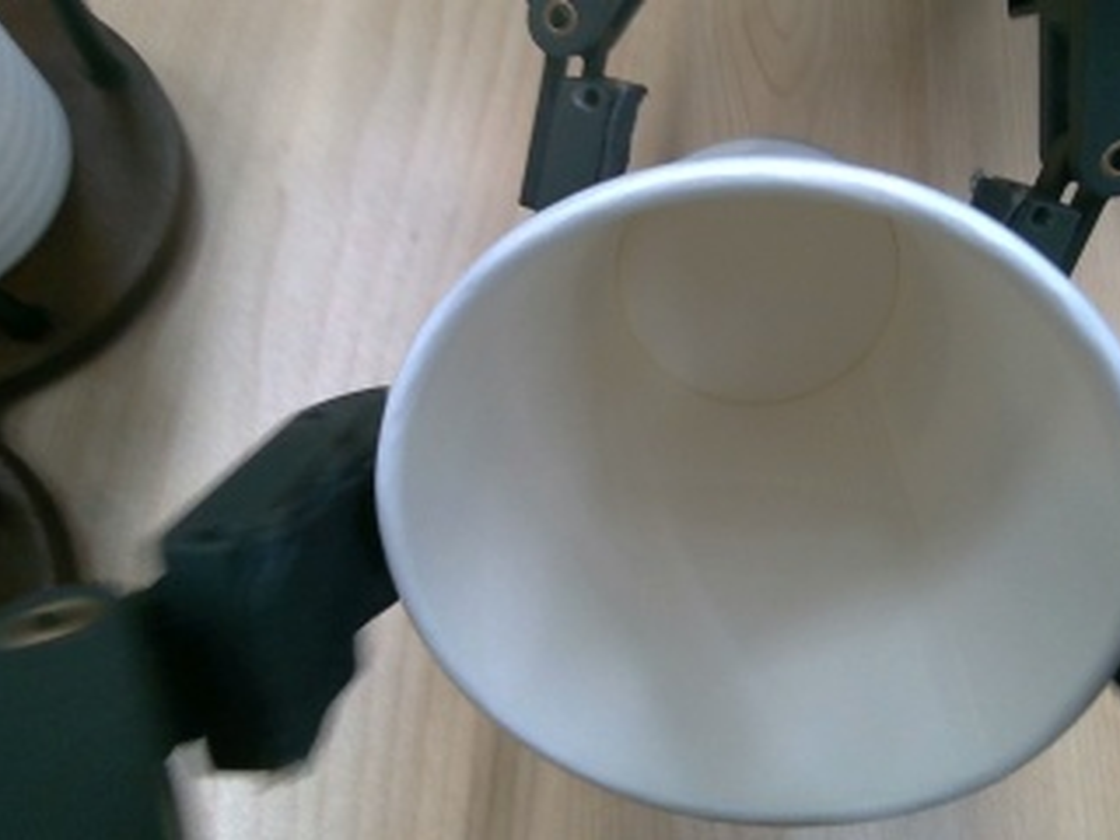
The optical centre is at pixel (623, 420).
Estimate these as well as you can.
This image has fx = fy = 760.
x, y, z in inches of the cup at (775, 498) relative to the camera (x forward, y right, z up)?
(4.7, 0.9, -0.5)

